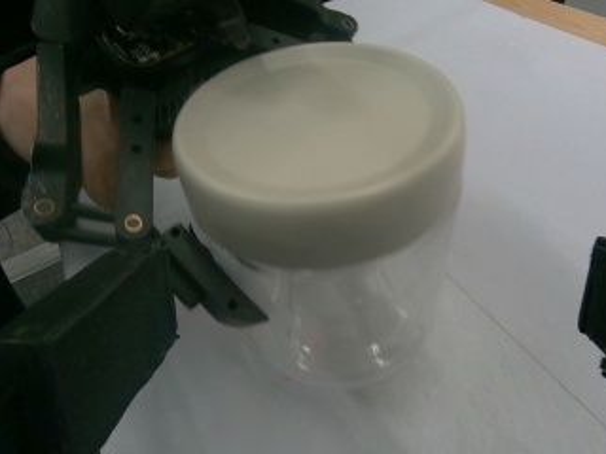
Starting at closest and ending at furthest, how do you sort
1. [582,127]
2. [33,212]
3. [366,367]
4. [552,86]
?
[33,212]
[366,367]
[582,127]
[552,86]

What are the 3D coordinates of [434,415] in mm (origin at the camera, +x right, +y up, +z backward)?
(63, -90, -191)

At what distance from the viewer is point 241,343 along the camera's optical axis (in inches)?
9.19

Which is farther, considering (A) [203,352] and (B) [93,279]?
(A) [203,352]

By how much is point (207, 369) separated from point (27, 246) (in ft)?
3.739

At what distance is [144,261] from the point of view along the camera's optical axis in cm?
7.8

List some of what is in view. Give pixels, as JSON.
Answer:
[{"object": "clear jar", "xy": [341, 313]}, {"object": "cream lid", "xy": [315, 140]}]

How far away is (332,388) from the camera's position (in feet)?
0.684

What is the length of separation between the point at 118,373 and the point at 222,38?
116mm

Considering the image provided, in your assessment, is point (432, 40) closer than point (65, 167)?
No

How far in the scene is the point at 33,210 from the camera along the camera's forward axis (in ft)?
0.382

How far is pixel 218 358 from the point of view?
0.755 feet

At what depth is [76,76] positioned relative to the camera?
13.5cm

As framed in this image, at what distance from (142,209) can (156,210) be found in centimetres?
20.2

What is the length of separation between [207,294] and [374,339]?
0.412 feet

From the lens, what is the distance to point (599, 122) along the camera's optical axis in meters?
0.303

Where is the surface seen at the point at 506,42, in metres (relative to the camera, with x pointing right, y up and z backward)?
(0.206, 0.187, -0.398)

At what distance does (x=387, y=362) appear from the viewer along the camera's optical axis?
21.2cm
